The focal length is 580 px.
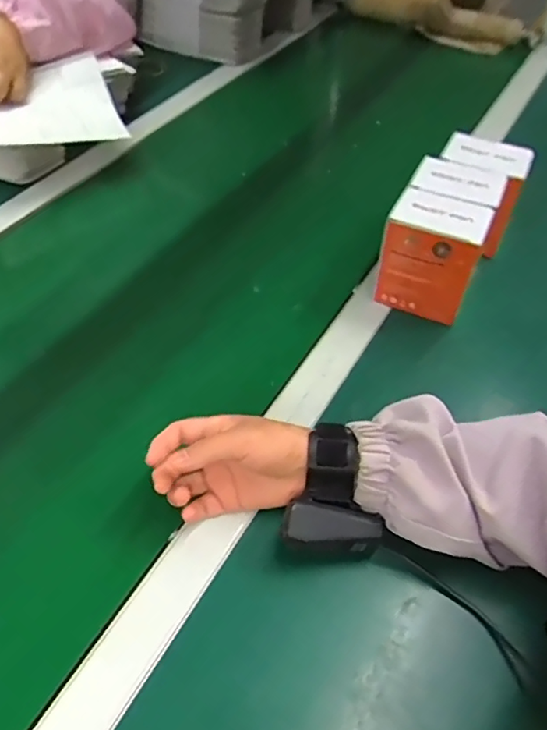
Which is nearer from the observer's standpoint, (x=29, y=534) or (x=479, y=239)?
(x=29, y=534)

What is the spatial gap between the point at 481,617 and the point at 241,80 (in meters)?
0.936

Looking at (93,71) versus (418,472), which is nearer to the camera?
(418,472)

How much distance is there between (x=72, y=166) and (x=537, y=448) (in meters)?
0.700

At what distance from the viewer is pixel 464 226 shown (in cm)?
53.1

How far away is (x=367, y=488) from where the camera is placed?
1.335 feet

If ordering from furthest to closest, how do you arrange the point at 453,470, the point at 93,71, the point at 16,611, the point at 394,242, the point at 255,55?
the point at 255,55, the point at 93,71, the point at 394,242, the point at 16,611, the point at 453,470

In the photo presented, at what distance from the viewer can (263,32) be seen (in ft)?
3.563

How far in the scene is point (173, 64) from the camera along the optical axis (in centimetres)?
109.3

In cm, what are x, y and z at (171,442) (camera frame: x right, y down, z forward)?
(-7.5, 5.8, 43.1)

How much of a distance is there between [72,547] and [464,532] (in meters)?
0.302

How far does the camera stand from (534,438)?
1.292 ft

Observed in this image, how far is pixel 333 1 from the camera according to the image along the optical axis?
1.186m

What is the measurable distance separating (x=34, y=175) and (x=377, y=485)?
61.3 centimetres

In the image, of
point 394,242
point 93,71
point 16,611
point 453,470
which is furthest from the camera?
point 93,71

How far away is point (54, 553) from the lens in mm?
460

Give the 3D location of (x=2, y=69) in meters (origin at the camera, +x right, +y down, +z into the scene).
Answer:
(-0.346, -0.377, 0.741)

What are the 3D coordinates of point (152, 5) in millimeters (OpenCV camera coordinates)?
(-219, -648, 1048)

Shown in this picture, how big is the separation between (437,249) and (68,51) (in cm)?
62.1

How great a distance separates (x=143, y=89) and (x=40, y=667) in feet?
3.034

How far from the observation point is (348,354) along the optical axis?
0.535 metres

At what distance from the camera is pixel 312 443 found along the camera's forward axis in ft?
1.378
